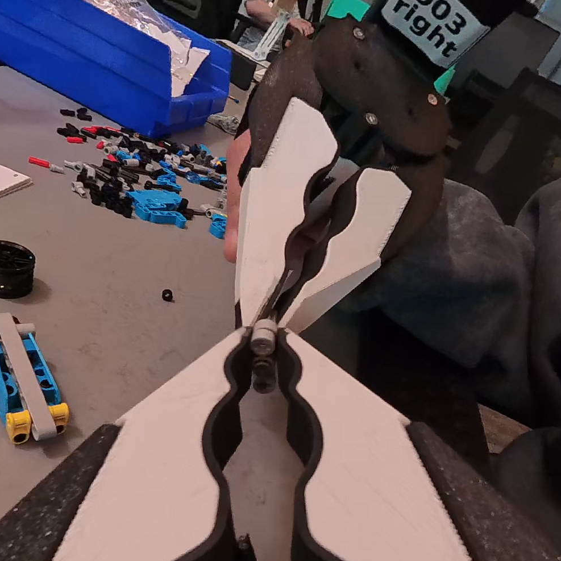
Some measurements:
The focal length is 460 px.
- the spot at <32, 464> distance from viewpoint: 183mm
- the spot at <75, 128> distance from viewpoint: 519mm
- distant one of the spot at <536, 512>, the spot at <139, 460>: The spot at <536, 512>
